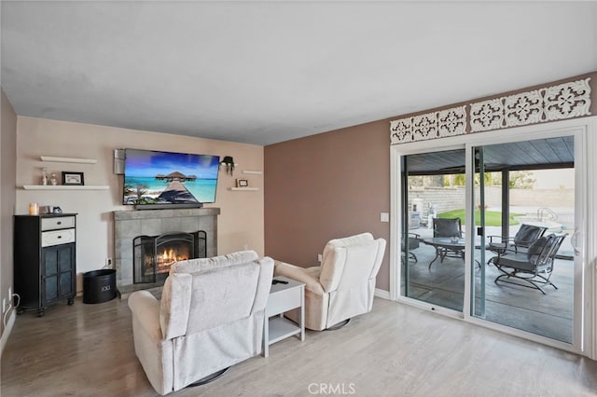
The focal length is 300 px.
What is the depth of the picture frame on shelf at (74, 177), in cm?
414.8
